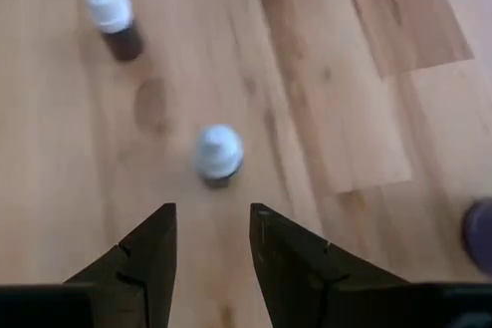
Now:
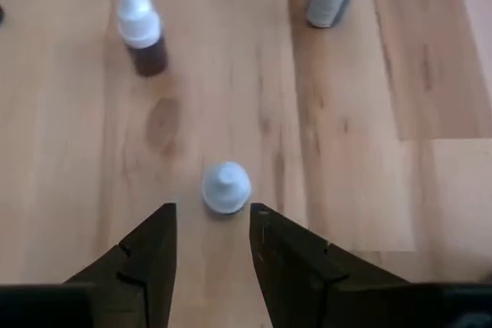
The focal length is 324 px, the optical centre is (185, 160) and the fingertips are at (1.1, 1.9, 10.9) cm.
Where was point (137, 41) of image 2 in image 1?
[111, 25]
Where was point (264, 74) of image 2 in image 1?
[239, 38]
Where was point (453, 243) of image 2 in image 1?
[448, 171]
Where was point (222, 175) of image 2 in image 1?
[211, 136]
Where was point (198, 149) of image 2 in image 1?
[188, 122]
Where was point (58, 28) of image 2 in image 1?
[29, 30]
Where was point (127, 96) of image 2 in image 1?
[111, 84]
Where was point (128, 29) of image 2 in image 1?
[100, 14]
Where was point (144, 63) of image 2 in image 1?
[121, 47]
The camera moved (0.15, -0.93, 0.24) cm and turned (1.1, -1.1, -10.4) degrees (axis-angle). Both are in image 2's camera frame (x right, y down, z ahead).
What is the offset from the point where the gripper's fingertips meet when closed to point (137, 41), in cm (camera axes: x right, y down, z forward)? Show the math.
In image 1: (111, 25)
Lens distortion: small
With the camera's turn undone = (111, 25) rotated by (-1.1, 1.1, 10.4) degrees = (143, 22)
Shift in y = 22 - 41 = -19 px
Pixels from centre = 22 - 160 = -138 px
Depth = (focal length × move down - pixels from centre × move ahead) / shift = (324 × (-0.93) - (-138) × 0.24) / (-19) = (-301.32 - (-33.12)) / (-19) = -268.2 / (-19) = 14.1 cm
Right of the camera = (x - centre x) × depth / focal length = (137 - 185) × 14.1 / 324 = -2.1 cm
Down from the camera = (y - centre y) × depth / focal length = (41 - 160) × 14.1 / 324 = -5.2 cm
From the fingertips = (right, down, depth) - fingertips = (-2.1, -5.2, 14.1) - (1.1, 1.9, 10.9) = (-3.2, -7.1, 3.2) cm
Between the fingers? no
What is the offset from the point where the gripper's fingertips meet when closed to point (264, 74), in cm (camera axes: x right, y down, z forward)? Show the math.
In image 1: (239, 38)
Lens distortion: small
With the camera's turn undone = (239, 38) rotated by (-1.1, 1.1, 10.4) degrees = (266, 57)
Shift in y = 57 - 74 = -17 px
Pixels from centre = 57 - 160 = -103 px
Depth = (focal length × move down - pixels from centre × move ahead) / shift = (324 × (-0.93) - (-103) × 0.24) / (-17) = (-301.32 - (-24.72)) / (-17) = -276.6 / (-17) = 16.3 cm
Right of the camera = (x - centre x) × depth / focal length = (264 - 185) × 16.3 / 324 = 4.0 cm
Down from the camera = (y - centre y) × depth / focal length = (74 - 160) × 16.3 / 324 = -4.3 cm
From the fingertips = (right, down, depth) - fingertips = (4.0, -4.3, 16.3) - (1.1, 1.9, 10.9) = (2.9, -6.2, 5.4) cm
Between the fingers? no
